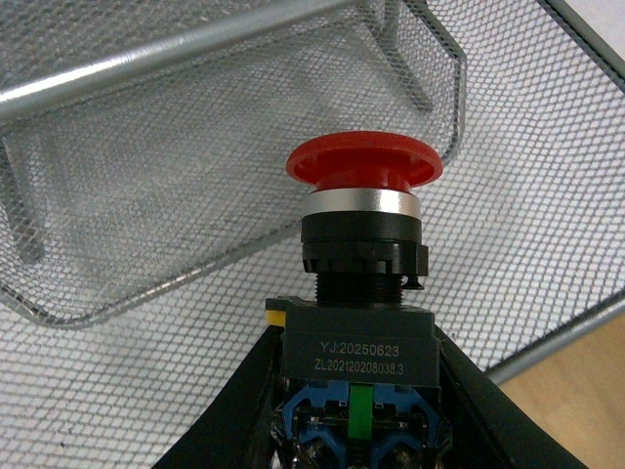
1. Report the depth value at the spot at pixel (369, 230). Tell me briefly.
8.0 cm or so.
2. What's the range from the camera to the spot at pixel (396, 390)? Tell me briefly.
Approximately 7.6 cm.
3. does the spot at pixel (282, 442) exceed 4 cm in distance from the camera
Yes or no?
Yes.
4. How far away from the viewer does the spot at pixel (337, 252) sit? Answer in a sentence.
Its depth is about 8.1 cm.
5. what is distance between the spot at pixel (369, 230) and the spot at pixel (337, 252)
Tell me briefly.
Around 0.8 cm, point to point.
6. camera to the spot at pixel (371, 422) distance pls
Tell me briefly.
Around 7.5 cm.
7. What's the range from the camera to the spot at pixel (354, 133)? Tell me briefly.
Looks like 8.2 cm.
